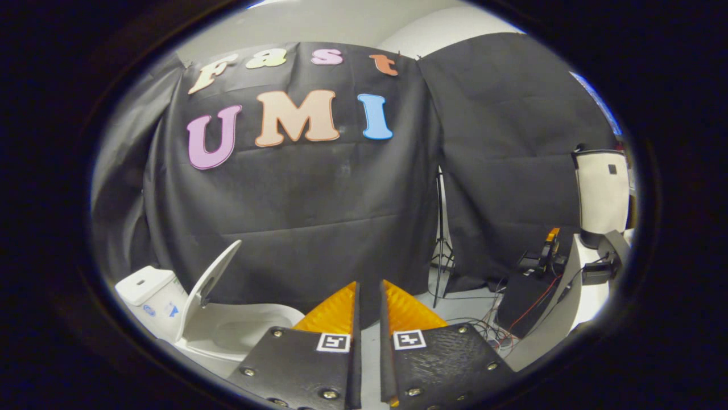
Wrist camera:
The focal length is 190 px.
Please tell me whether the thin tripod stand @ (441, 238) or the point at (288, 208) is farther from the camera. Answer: the thin tripod stand @ (441, 238)
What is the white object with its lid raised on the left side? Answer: It is a white toilet with its lid up.
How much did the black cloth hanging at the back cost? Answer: I can't tell the cloth's price from the photo.
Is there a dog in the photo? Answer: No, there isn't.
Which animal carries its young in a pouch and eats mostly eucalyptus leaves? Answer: The koala.
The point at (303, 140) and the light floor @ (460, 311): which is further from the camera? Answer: the light floor @ (460, 311)
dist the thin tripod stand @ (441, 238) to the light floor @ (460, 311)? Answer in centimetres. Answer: around 58.2cm
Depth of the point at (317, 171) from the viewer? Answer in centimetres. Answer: around 76.0cm
